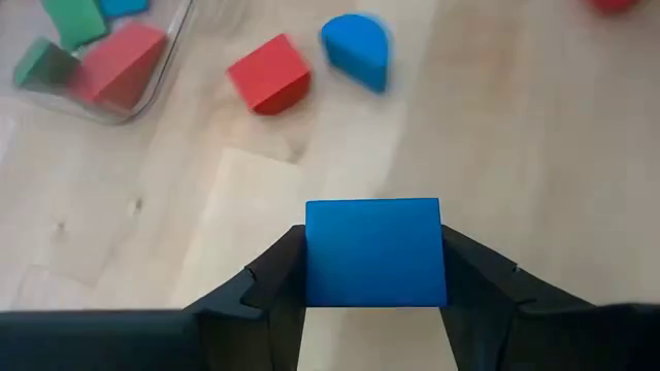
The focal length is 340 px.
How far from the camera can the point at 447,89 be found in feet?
0.596

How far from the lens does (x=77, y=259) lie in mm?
191

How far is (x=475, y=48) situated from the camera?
0.184 meters

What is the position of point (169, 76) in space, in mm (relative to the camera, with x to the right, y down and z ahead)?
(-100, -69, 204)

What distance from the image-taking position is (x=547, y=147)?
0.557ft

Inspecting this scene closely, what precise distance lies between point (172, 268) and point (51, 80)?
115 mm

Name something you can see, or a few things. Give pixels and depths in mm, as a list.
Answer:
- red cube (269, 73): 173 mm
- blue half-round block (357, 47): 161 mm

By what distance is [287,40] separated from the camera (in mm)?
176

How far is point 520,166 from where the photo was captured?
0.557ft

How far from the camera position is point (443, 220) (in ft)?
0.557

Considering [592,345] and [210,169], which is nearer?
[592,345]

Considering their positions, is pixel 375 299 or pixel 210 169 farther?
pixel 210 169

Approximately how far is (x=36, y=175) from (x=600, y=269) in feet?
1.038

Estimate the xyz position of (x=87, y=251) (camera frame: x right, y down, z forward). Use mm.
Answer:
(-142, 36, 191)

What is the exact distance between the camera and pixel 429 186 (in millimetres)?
174

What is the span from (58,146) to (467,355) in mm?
248

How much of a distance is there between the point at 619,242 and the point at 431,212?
0.129m

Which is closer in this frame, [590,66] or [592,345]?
[592,345]
